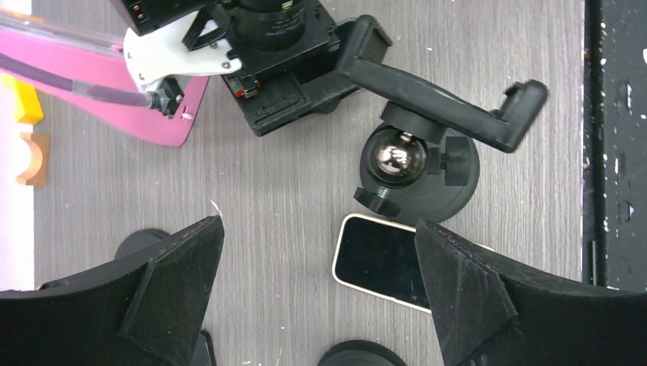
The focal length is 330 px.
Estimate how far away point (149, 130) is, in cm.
36.6
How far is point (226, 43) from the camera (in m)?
0.241
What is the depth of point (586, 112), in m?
0.289
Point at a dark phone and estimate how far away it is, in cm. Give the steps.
Location: (376, 267)
Edge pixels: (378, 295), (397, 224)
Span in the image = sqrt((397 - 378)^2 + (295 - 224)^2) = 73 px
Real span: about 7.4 cm
Distance = focal length * real span / span in the image = 330 * 7.4 / 73 = 33.5 cm
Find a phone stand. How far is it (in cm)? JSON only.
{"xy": [419, 165], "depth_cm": 13.4}
